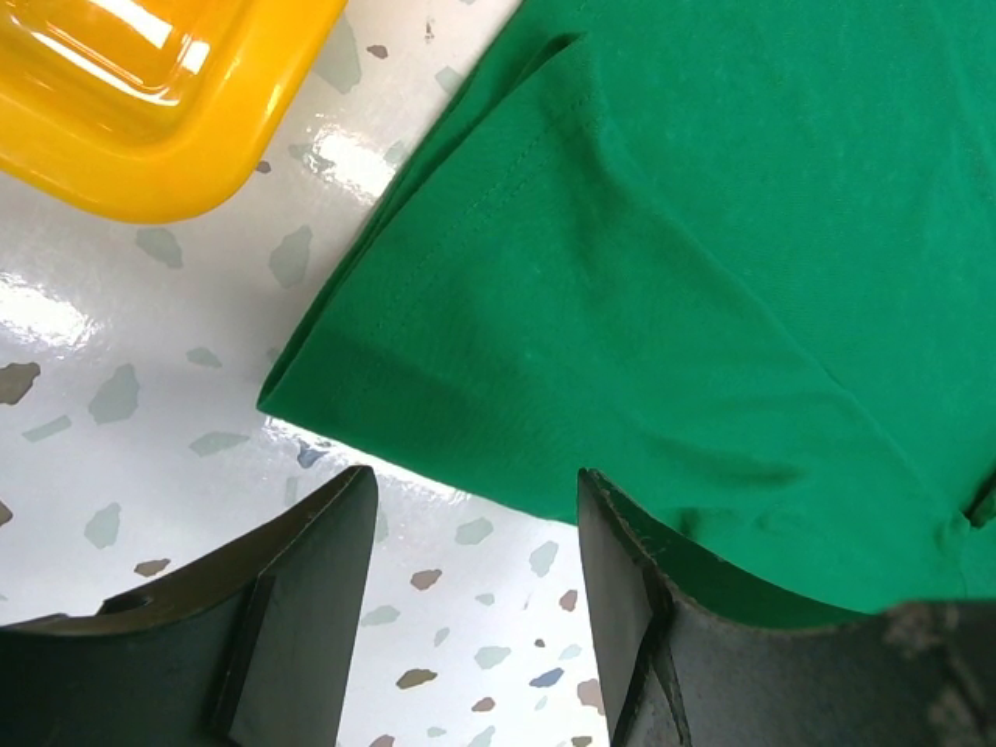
Check whether the green t-shirt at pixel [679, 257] sits less than 1.7 inches away from the jaw tips.
no

The yellow tray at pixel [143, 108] closer than 2.8 inches to the fingertips?
no

